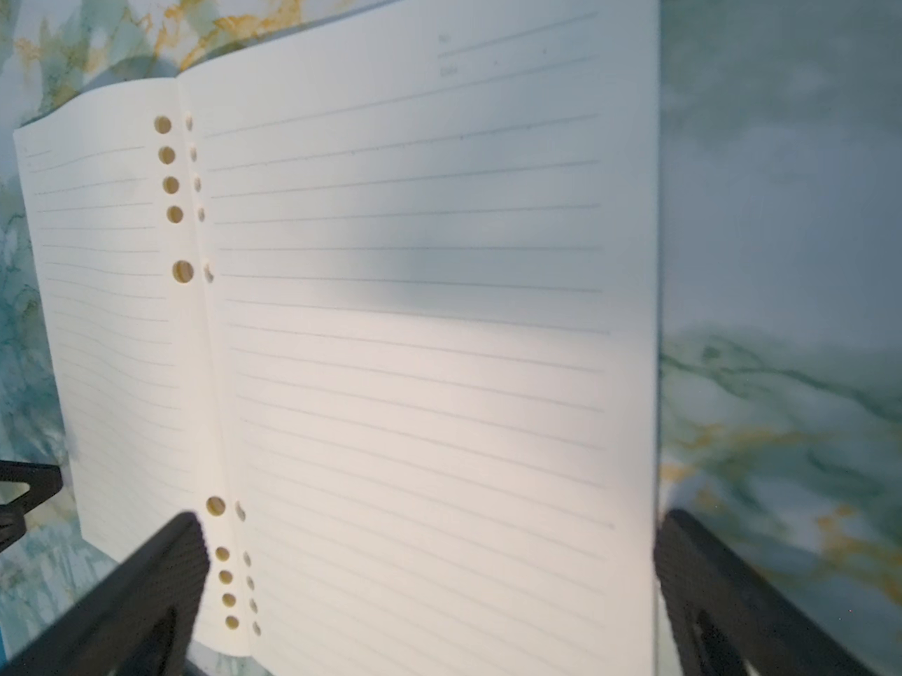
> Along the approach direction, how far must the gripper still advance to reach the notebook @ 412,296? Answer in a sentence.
Depth-wise, along the approach, the notebook @ 412,296 lies in front of the fingers by 1.8 inches.
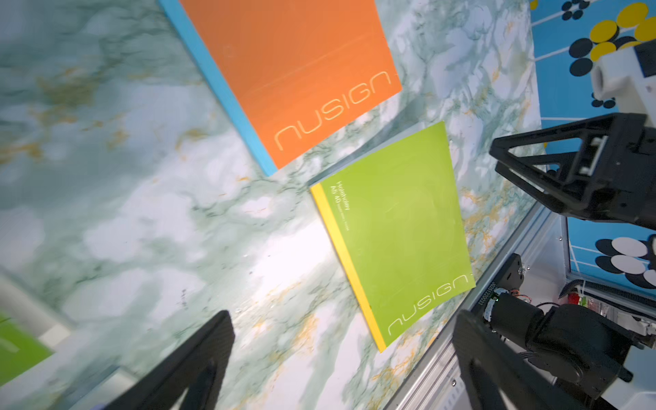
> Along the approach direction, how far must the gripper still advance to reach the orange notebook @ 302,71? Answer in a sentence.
Depth-wise, along the approach, the orange notebook @ 302,71 lies in front of the fingers by 5.6 inches.
